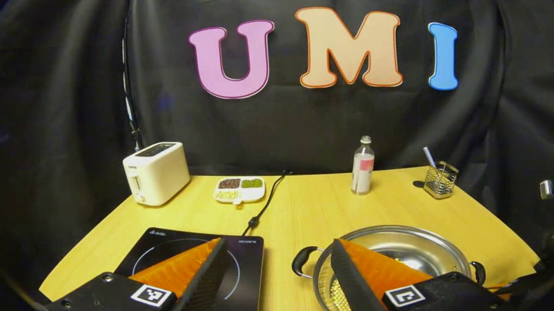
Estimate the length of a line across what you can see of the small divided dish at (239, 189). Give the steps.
True size ≈ 15.4 cm
Edge pixels: (214, 190), (265, 190)
Apparent size = 265 - 214 = 51 px
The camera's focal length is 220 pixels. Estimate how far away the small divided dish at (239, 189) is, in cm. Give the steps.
Distance = focal length × true size / apparent size = 220 × 15.4 / 51 = 66.4 cm
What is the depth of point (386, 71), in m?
0.615
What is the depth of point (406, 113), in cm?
67.1
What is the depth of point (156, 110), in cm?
73.8
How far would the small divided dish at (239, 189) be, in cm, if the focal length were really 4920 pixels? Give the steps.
Distance = focal length × true size / apparent size = 4920 × 15.4 / 51 = 1485.6 cm
